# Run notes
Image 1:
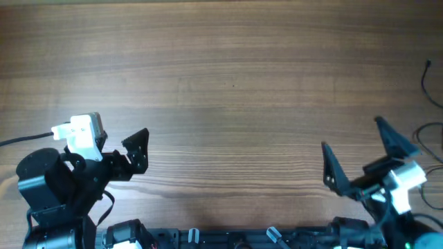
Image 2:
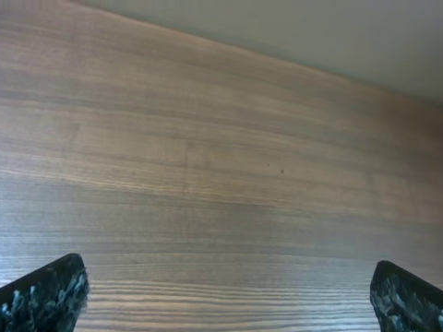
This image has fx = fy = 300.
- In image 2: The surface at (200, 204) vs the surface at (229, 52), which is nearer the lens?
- The surface at (200, 204).
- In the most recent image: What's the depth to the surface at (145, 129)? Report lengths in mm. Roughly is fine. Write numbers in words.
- Four hundred eighty millimetres.
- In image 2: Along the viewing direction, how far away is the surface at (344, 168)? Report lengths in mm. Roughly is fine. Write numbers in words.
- Five hundred eighty-three millimetres.
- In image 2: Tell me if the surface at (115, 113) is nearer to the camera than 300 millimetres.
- Nope.
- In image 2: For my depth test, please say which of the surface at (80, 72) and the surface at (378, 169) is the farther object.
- The surface at (378, 169).
